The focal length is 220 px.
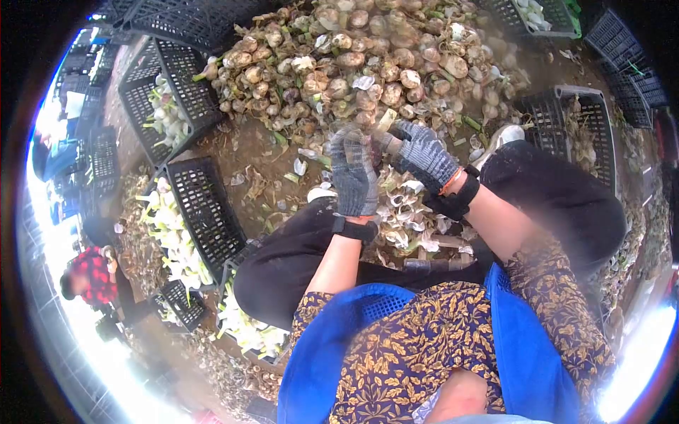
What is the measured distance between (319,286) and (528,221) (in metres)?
0.316

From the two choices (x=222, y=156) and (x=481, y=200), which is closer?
(x=481, y=200)

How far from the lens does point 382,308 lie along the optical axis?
32.2 centimetres

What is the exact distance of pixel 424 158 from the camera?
255 millimetres

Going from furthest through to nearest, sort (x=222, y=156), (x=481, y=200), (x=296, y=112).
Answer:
(x=222, y=156) > (x=296, y=112) > (x=481, y=200)

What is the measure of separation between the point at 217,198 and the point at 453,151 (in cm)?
82.8

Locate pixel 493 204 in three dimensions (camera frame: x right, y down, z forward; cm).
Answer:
(18.1, -1.9, 24.4)

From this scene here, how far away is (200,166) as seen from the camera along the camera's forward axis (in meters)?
0.720

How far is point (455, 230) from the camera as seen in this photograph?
0.633m

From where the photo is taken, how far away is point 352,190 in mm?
285

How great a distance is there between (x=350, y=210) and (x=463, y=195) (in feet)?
0.506

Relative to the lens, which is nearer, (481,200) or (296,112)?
(481,200)

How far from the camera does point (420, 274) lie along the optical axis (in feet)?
1.489

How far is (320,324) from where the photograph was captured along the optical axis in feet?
0.818

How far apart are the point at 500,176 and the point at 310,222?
47.2cm

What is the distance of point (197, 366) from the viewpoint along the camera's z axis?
1.184 m

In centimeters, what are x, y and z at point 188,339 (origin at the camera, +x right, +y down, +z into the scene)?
(-136.3, 98.9, 118.4)

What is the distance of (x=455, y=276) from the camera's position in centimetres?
44.2

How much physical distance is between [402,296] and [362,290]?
2.67 inches

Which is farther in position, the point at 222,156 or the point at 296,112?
the point at 222,156

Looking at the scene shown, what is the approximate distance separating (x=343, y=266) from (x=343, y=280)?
2.2cm

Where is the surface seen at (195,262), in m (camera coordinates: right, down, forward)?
(-0.495, 0.135, 0.535)

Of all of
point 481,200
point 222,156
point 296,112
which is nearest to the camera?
point 481,200
